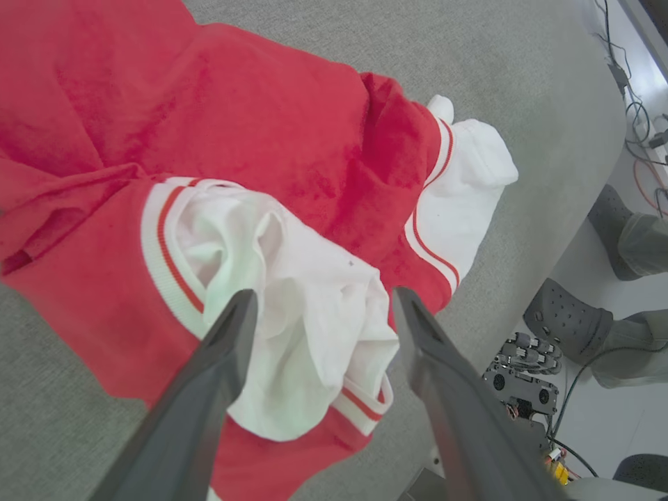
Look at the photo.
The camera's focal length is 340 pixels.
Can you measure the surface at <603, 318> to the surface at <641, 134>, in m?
0.721 m

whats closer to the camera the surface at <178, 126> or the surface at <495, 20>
The surface at <178, 126>

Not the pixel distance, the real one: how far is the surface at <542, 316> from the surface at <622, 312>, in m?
0.358 m

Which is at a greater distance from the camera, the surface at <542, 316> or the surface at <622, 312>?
The surface at <622, 312>

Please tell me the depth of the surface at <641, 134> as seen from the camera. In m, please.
1.023 m

